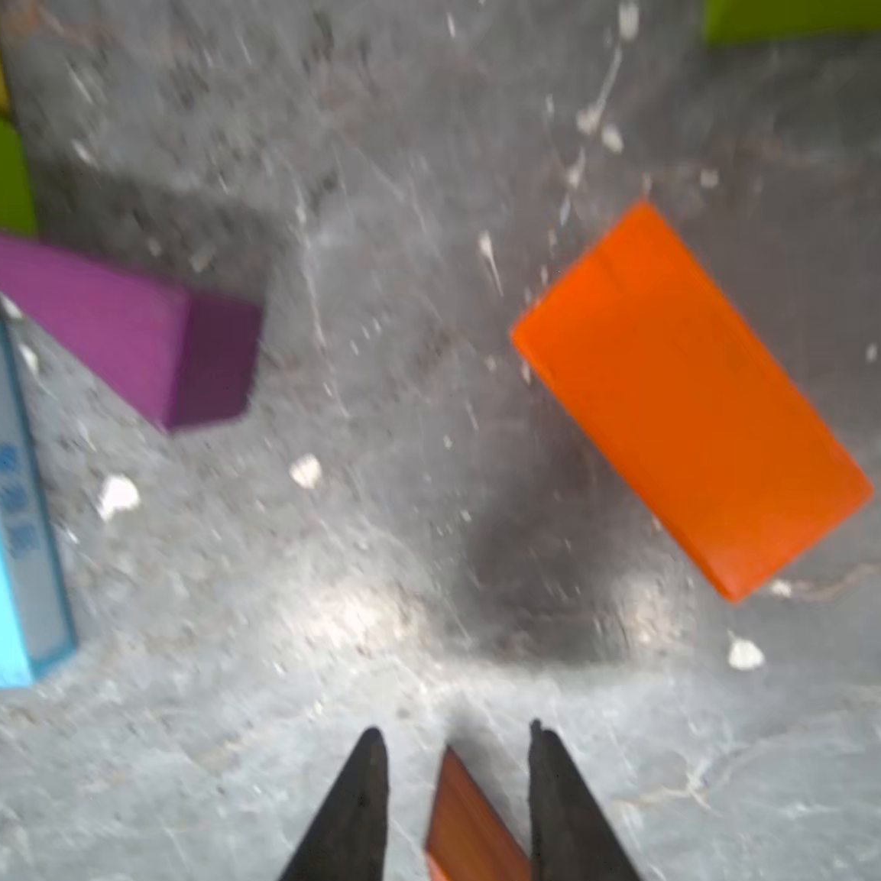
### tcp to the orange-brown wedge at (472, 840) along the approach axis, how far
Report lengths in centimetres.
Approximately 0.9 centimetres.

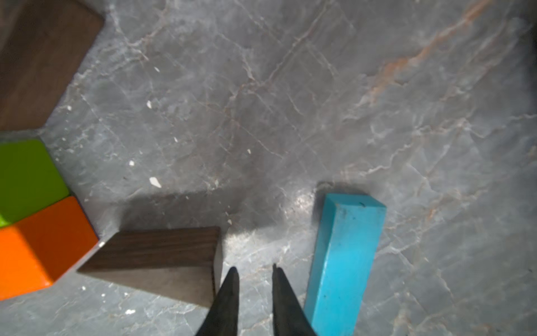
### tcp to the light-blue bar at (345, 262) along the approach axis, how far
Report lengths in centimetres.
Approximately 1.2 centimetres.

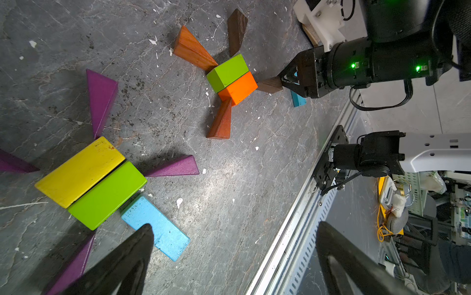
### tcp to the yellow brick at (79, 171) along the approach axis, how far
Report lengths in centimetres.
Approximately 5.9 centimetres.

